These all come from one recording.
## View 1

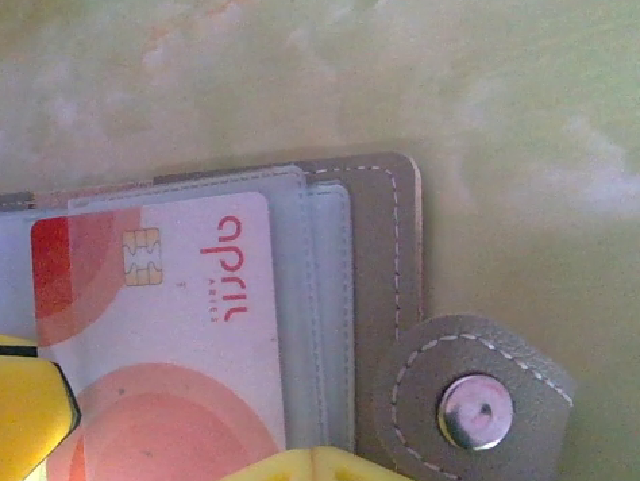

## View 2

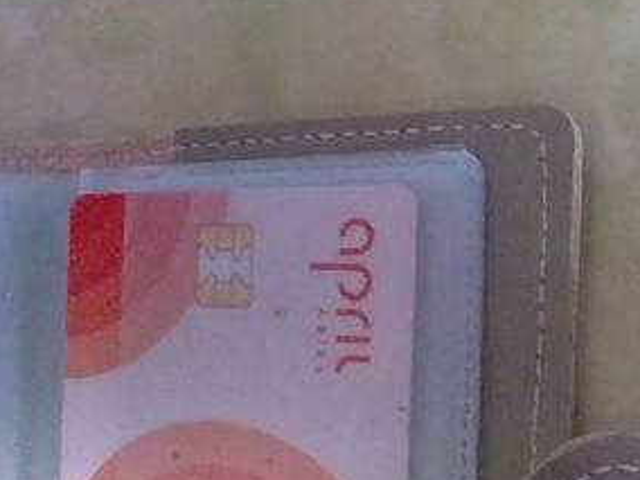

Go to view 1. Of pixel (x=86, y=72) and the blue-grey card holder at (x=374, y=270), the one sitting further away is pixel (x=86, y=72).
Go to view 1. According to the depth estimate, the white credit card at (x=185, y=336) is 4 inches from the camera.
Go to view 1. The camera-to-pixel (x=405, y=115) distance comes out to 4 inches.
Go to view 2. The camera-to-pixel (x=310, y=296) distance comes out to 4 inches.
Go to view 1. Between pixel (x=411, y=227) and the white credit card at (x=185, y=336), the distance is 2 inches.
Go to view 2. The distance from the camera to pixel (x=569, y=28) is 4 inches.
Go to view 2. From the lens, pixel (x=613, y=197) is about 4 inches away.
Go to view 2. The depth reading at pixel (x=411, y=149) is 4 inches.
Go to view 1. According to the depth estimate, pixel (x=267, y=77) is 4 inches from the camera.
